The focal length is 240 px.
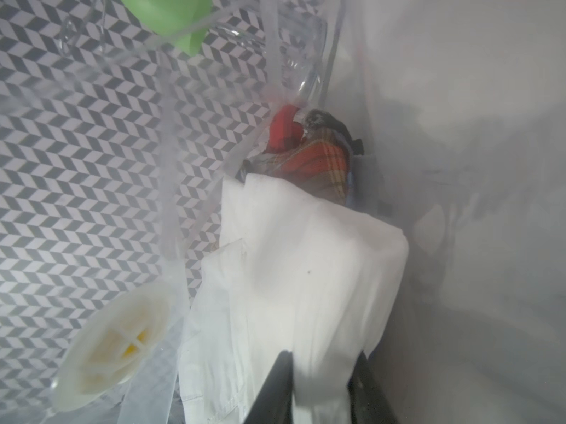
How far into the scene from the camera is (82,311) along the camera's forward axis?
46.0 centimetres

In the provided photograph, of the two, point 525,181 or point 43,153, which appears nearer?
point 525,181

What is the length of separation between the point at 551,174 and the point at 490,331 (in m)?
0.054

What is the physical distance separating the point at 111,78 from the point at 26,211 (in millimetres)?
247

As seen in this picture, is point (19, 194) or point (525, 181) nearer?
point (525, 181)

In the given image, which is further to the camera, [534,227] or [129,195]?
[129,195]

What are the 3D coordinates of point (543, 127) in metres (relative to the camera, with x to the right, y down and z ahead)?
(0.090, -0.027, 0.078)

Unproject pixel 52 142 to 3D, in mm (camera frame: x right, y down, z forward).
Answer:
(-367, -103, 396)

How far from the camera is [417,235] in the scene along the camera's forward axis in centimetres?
12.1

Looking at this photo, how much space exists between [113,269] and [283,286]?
47.2 centimetres

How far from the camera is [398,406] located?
0.115 meters

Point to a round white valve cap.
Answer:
[115,330]

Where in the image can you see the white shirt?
[309,274]

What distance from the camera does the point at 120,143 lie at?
415 mm

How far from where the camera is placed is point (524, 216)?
0.080 metres

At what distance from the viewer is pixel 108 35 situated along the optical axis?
0.382m

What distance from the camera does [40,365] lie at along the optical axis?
456 mm

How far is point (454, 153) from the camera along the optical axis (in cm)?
10.8

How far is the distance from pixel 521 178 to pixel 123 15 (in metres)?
0.520
